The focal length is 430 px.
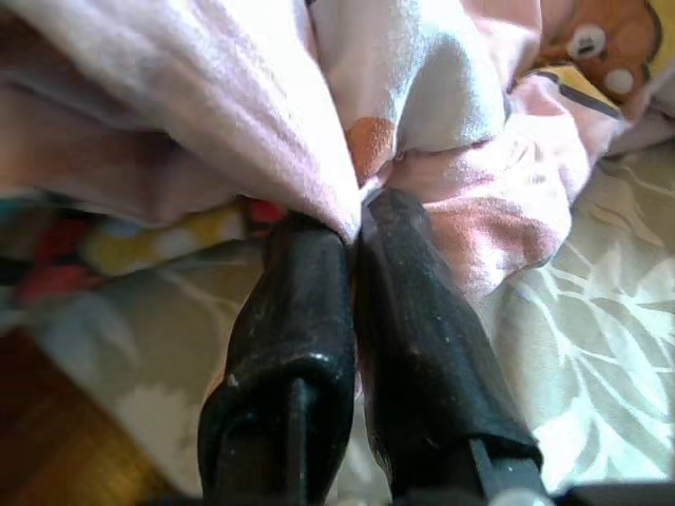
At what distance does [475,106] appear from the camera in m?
0.094

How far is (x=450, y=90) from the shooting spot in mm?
86

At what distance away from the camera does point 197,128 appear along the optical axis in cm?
6.2

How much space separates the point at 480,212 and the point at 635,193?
0.475ft

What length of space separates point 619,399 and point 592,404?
0.012 metres

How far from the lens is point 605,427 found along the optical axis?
0.158m

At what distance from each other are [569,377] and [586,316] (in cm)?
2.8

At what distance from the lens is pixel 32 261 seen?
0.139 metres

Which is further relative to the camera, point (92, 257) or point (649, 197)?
point (649, 197)

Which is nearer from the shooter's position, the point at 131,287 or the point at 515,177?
the point at 515,177

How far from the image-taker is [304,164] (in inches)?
2.66

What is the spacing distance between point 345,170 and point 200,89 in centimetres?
2.7

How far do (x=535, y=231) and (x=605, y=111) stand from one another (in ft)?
0.251

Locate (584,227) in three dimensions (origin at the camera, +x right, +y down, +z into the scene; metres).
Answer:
(0.113, -0.010, 0.192)

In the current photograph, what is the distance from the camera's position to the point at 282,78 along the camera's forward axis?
6.5 cm

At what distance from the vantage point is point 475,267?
0.102 m

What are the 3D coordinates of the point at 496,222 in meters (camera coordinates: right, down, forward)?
(0.041, -0.007, 0.107)

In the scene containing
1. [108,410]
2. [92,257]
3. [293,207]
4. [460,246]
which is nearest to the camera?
[293,207]

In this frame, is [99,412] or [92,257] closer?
[92,257]

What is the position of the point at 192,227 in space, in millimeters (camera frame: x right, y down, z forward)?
(-52, -8, 153)

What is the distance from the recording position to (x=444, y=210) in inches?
4.06

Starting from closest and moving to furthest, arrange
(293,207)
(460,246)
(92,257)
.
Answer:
(293,207) → (460,246) → (92,257)

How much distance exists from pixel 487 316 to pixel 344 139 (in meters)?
0.120
